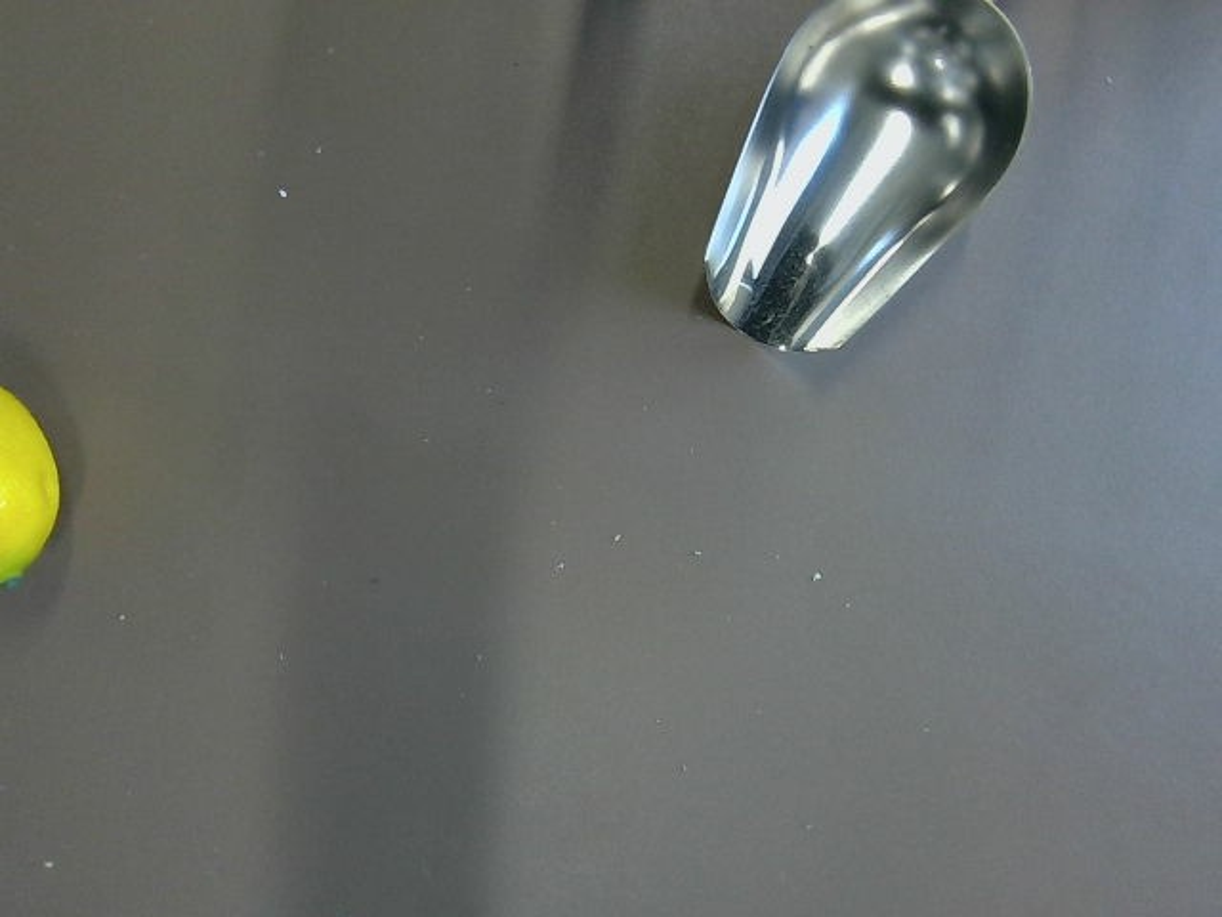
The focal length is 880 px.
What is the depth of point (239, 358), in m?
0.372
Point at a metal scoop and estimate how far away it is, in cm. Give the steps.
Pixel: (884, 134)
Opposite edges: (758, 113), (967, 217)
Apparent size = sqrt((967 - 758)**2 + (217 - 113)**2) = 233 px
True size ~ 9.2 cm
Distance from the camera = focal length * true size / apparent size = 880 * 9.2 / 233 = 34.7 cm
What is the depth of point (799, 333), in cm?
36.2
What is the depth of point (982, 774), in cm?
37.8
